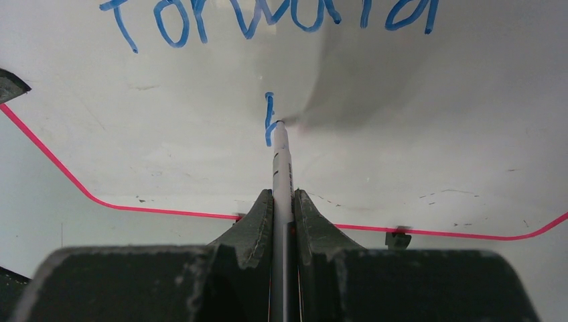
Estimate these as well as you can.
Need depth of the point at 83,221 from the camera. approximately 304 mm
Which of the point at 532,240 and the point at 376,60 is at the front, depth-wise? the point at 376,60
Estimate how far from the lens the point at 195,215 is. approximately 285 mm
